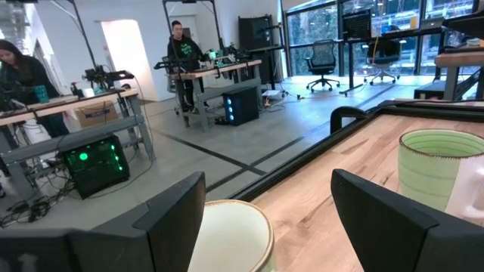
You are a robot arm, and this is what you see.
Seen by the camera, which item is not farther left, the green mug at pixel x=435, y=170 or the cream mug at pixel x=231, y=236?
the green mug
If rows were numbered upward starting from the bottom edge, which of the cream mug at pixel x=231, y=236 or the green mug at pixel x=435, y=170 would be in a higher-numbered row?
the green mug
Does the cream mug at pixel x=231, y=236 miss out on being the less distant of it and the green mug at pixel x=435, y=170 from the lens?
no
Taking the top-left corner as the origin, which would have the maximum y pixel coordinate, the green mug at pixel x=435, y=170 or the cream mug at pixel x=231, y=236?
the cream mug
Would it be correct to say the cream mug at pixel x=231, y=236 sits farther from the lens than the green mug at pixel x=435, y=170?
no
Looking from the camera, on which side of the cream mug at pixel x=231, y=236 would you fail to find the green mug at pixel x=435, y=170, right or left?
left
